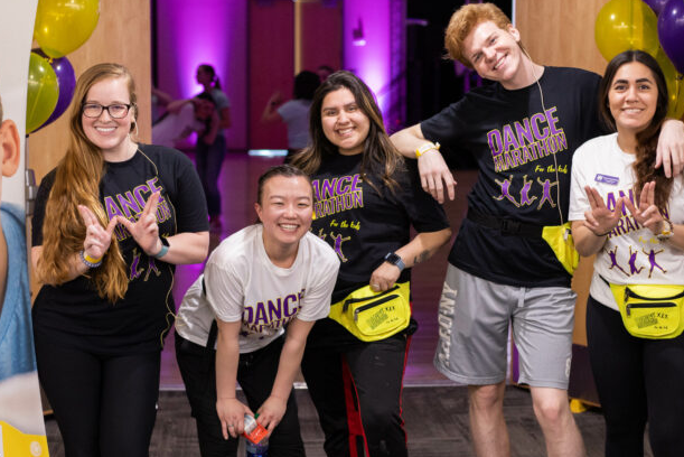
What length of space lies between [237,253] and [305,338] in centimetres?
31

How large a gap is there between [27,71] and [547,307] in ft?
5.04

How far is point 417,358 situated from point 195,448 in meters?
1.74

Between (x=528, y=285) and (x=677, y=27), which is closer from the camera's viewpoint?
(x=528, y=285)

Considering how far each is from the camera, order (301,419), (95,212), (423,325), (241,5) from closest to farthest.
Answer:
(95,212), (301,419), (423,325), (241,5)

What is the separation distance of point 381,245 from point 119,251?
29.2 inches

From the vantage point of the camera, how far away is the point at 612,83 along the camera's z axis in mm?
3041

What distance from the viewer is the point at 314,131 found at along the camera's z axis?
3223mm

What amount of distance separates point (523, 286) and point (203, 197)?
929mm

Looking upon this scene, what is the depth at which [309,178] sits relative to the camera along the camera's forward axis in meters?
3.19

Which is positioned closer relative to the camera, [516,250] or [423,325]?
[516,250]

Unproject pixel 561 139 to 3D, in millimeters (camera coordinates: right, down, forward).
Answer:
(611, -247, 3177)

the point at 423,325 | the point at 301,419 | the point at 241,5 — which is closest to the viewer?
the point at 301,419

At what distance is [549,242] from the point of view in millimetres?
3197

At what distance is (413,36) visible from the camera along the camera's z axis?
57.6 feet

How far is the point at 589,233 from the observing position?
303 centimetres

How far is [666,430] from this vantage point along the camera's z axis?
3034mm

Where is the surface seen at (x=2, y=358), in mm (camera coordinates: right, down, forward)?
(-870, 335, 2923)

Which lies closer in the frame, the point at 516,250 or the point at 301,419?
the point at 516,250

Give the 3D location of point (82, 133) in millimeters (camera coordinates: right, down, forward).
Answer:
(-663, -241, 2924)

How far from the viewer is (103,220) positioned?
287 cm

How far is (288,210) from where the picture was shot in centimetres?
294

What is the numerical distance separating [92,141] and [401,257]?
2.92ft
